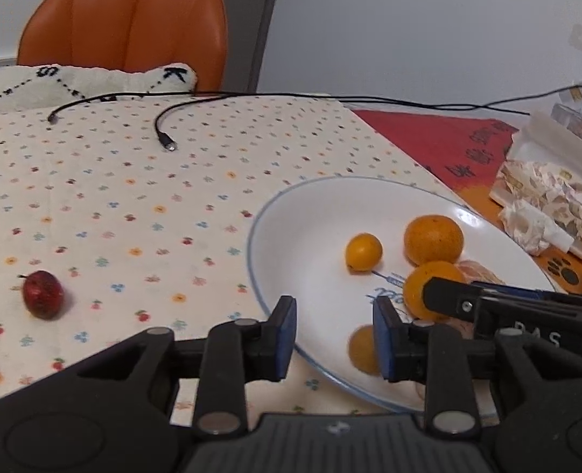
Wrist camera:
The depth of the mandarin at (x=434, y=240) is 10.3 in.
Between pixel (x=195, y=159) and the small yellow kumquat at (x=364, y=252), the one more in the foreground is the small yellow kumquat at (x=364, y=252).
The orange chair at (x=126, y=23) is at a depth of 28.9 in.
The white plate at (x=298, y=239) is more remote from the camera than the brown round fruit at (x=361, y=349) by 2.4 in.
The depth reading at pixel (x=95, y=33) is 28.1 in.
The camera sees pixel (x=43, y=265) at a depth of 8.6 in.
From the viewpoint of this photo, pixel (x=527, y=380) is 2.6 in away.
